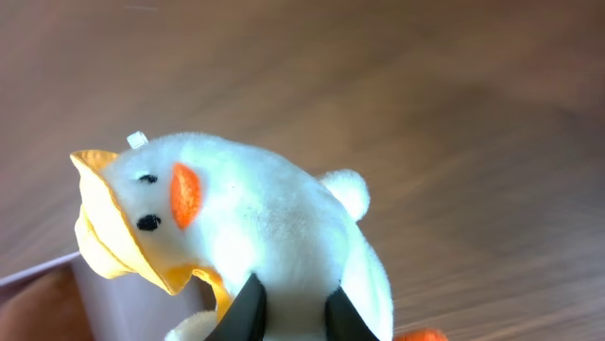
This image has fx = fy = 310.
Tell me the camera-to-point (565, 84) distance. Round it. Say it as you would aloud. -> Twenty-one centimetres
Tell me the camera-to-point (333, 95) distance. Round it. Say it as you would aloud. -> Twenty-six centimetres
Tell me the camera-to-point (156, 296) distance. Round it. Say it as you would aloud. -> Thirty-one centimetres
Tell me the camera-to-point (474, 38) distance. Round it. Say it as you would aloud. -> Twenty-three centimetres
